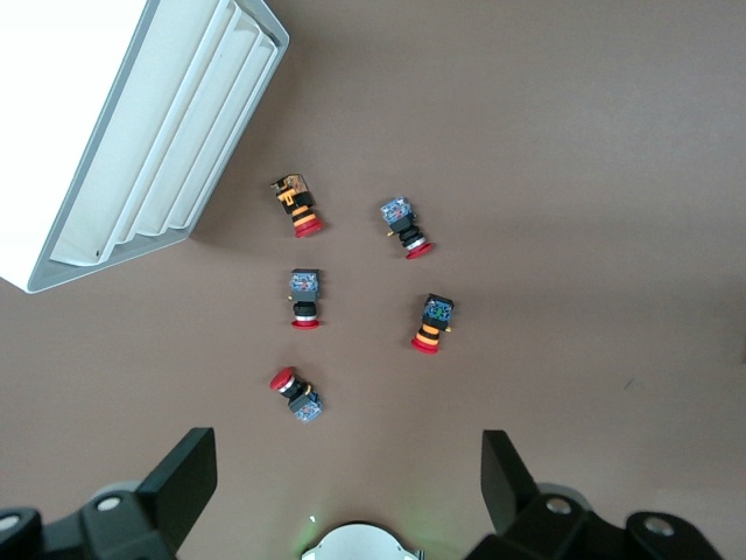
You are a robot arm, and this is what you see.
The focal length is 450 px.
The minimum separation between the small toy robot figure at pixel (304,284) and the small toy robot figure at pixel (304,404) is 6.0cm.
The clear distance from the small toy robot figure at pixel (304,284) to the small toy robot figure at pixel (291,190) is 4.6cm.
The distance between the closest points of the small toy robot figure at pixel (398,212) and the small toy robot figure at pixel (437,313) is 5.6cm.
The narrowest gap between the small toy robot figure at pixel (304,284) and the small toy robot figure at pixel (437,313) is 12.9cm.
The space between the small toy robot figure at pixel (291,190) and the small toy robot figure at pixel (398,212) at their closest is 7.7cm.
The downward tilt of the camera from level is 76°.
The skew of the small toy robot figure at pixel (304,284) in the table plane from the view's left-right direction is 88°.
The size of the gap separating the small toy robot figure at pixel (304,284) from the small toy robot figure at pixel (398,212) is 10.5cm.
